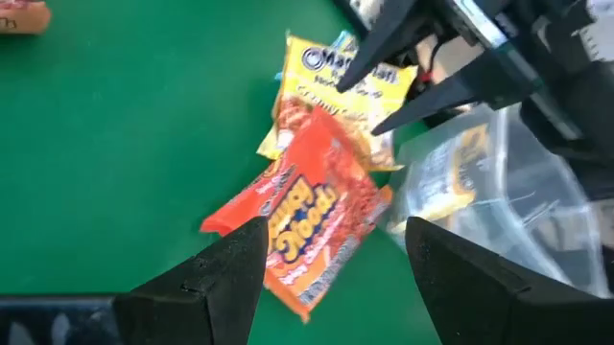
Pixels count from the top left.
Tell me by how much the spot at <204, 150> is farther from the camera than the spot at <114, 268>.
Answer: 2.2 in, approximately.
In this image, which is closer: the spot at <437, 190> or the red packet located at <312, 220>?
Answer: The red packet located at <312, 220>, by the look of it.
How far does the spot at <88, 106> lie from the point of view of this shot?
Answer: 8.3 in.
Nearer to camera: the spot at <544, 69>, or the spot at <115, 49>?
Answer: The spot at <544, 69> is closer to the camera.
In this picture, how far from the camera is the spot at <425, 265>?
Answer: Looks like 3.6 in.
